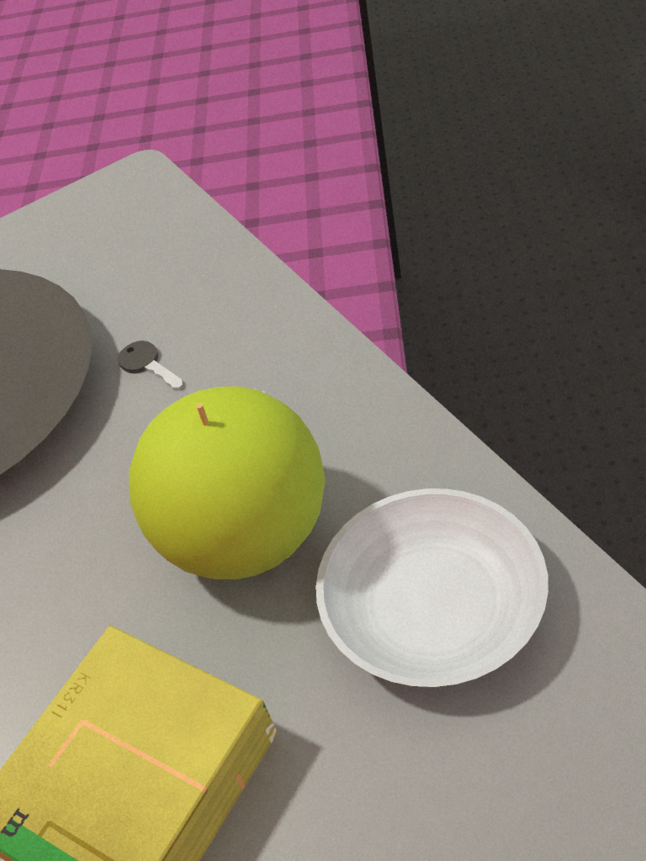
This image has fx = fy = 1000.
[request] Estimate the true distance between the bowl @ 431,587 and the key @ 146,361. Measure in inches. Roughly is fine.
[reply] Approximately 8 inches.
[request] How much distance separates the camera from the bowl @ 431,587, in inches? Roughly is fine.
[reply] Approximately 16 inches.
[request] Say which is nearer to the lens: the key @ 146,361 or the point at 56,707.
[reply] The point at 56,707.
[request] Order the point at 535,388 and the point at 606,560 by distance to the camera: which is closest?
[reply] The point at 606,560.
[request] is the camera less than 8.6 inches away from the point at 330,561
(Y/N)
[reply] N.
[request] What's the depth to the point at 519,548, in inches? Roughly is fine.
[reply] Approximately 16 inches.
